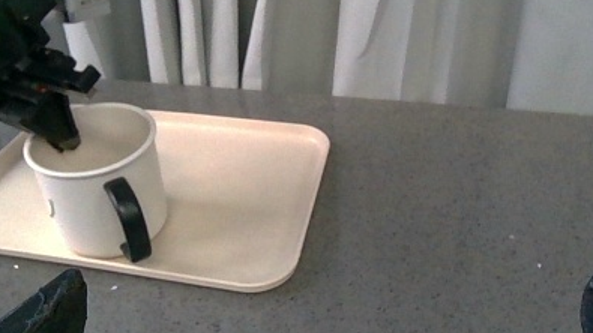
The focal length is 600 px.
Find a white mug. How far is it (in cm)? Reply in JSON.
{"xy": [102, 189], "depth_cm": 42.1}
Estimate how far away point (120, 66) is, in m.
0.747
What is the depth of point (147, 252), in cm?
43.6
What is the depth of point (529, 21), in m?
0.592
